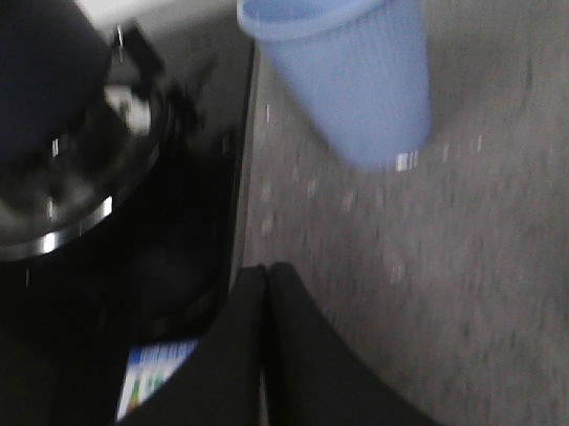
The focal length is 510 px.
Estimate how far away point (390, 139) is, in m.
0.258
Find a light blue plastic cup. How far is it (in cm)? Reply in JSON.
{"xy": [348, 49], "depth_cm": 20.7}
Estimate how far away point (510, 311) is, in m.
0.195
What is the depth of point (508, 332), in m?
0.190
